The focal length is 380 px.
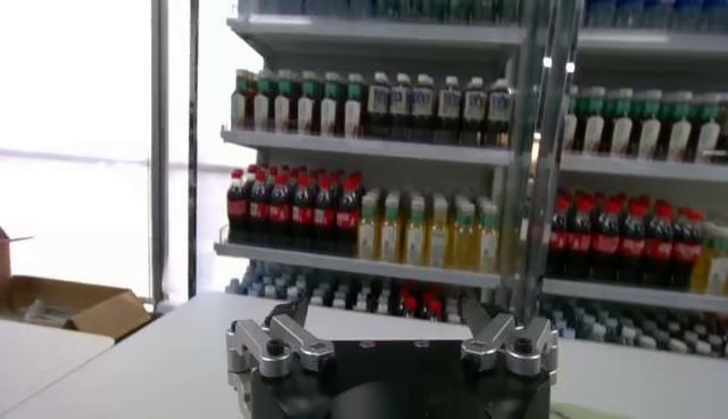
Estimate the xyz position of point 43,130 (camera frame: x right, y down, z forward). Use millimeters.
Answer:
(-1691, -449, 1963)

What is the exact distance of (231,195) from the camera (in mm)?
1178

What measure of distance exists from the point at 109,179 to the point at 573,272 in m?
2.173

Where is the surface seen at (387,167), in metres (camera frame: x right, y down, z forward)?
(0.089, -0.180, 1.428)

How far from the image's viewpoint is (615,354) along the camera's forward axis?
1.751 feet

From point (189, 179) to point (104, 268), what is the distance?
138.5 cm

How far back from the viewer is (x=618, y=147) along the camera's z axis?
1.047 meters

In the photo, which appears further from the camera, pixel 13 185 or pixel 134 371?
pixel 13 185

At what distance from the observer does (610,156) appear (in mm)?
1056

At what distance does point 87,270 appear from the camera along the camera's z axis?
2.047 meters

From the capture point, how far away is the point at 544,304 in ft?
4.194

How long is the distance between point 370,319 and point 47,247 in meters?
2.282

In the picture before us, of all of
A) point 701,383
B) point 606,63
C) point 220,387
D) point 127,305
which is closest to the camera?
point 220,387

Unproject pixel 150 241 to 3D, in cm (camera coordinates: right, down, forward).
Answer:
(-111.0, 13.7, 194.2)

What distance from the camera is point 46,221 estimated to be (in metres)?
2.029

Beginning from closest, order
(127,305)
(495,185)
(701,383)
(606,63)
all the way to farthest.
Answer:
(701,383) → (606,63) → (495,185) → (127,305)

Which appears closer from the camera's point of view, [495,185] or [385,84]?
[385,84]

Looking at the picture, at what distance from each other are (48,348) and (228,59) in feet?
5.248

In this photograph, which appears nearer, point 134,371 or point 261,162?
point 134,371

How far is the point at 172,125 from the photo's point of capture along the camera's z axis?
187.8cm

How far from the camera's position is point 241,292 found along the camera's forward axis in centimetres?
125.7

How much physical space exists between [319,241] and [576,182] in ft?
3.101

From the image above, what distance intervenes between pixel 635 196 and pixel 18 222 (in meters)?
2.951
